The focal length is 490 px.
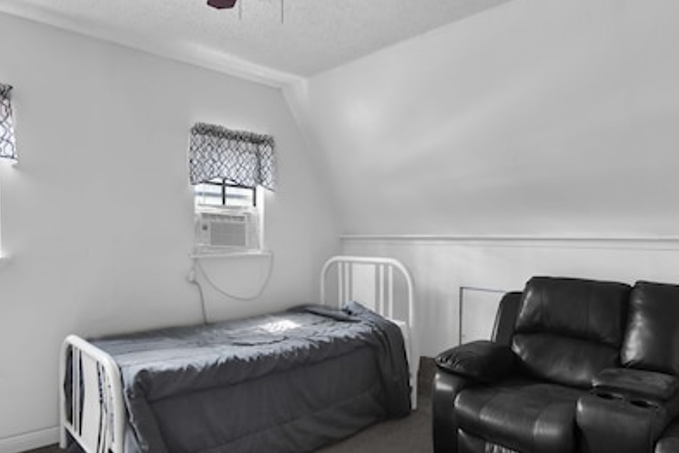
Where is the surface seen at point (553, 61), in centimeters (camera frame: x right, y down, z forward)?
(117, -90, 281)

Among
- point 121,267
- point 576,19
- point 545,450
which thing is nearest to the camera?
point 545,450

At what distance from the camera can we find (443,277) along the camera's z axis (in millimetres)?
4043

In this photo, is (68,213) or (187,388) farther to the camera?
(68,213)

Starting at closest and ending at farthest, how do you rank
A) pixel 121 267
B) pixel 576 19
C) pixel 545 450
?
pixel 545 450
pixel 576 19
pixel 121 267

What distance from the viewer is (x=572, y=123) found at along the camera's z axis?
2.98 meters

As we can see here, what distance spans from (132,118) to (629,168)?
314cm

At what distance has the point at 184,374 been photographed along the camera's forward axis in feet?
7.54

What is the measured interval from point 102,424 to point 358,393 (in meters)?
1.52

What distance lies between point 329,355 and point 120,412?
49.6 inches

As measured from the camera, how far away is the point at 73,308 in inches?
119

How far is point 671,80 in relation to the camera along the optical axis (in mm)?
2556

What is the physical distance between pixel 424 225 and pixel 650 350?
1.99 metres

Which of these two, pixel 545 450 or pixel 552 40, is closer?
pixel 545 450

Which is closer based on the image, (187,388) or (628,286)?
(187,388)

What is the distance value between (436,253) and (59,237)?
2755 mm

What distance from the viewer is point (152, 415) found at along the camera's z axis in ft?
7.07

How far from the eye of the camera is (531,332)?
2.98 meters

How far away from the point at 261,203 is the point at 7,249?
187cm

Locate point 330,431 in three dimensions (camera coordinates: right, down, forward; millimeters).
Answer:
(-57, 1241, 2921)

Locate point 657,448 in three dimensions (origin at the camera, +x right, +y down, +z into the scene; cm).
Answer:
(125, 88, 194)

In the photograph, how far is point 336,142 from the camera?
4251mm

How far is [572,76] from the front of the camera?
2808 mm
